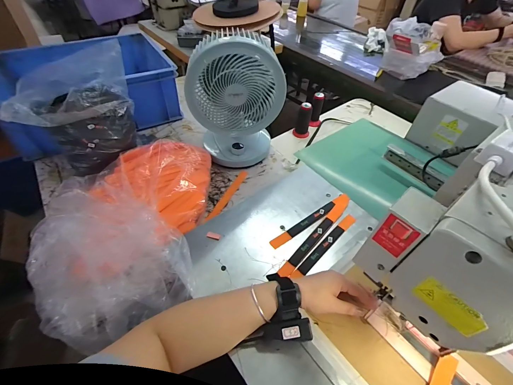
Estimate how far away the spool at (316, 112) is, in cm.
96.9
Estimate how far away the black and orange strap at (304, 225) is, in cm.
56.5
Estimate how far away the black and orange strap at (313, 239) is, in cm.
54.7
